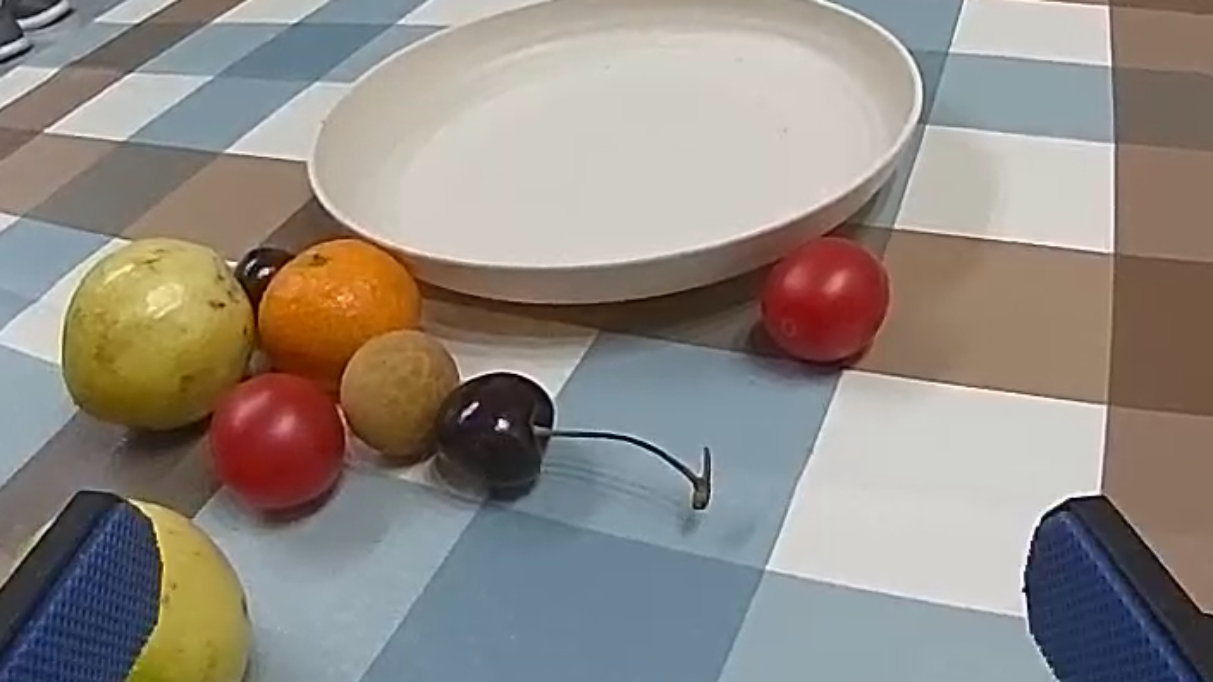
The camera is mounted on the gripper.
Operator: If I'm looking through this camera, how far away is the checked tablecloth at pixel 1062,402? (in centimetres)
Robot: 22.7 centimetres.
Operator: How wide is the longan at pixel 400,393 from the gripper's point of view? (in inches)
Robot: 1.0 inches.
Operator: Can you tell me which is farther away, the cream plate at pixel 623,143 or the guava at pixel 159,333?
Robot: The cream plate.
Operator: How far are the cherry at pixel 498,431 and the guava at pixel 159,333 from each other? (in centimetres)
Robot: 8.8 centimetres.
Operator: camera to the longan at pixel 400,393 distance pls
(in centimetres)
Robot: 23.2 centimetres.
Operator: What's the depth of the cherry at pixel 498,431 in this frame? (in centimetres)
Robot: 22.0 centimetres.
